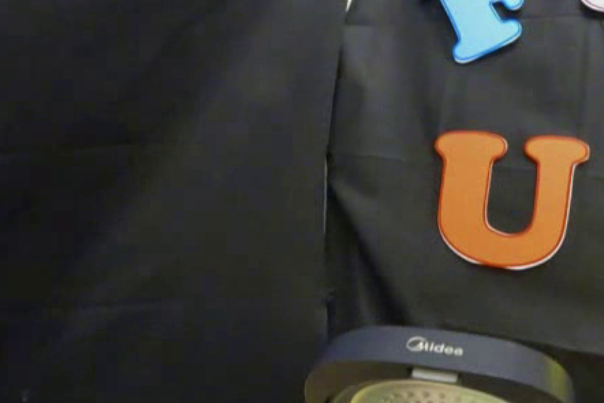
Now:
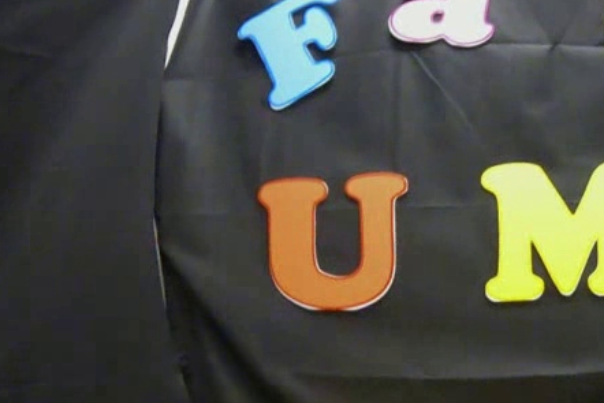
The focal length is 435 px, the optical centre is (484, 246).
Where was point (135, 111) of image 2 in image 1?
[311, 53]
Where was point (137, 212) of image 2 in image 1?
[305, 150]
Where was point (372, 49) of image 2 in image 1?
[561, 14]
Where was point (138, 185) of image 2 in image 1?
[310, 124]
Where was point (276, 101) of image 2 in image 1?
[460, 55]
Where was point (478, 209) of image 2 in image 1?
out of view
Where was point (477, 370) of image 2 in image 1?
out of view
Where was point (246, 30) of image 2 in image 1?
out of view
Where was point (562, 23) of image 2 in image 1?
out of view
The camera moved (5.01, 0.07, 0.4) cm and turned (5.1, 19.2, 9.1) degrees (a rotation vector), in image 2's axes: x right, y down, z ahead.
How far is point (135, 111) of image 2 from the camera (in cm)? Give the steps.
In image 1: (311, 53)
Lens distortion: too large to triangulate
Depth by eye ≈ 68.9 cm
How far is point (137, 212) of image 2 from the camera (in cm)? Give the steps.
In image 1: (305, 150)
Lens distortion: too large to triangulate
Depth by eye ≈ 71.6 cm
